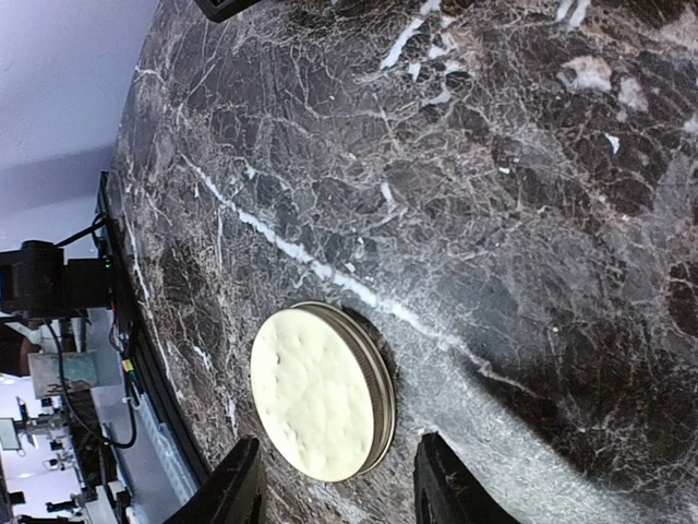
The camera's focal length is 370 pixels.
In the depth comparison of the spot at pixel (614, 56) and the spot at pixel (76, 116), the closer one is the spot at pixel (614, 56).
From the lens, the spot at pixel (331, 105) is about 15.6 centimetres away.
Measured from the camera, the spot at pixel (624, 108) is 7.8 centimetres away.
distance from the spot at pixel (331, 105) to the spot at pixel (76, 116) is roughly 48.8 centimetres
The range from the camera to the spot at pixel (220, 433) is 24.0 centimetres.
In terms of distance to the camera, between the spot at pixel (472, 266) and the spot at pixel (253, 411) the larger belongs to the spot at pixel (253, 411).
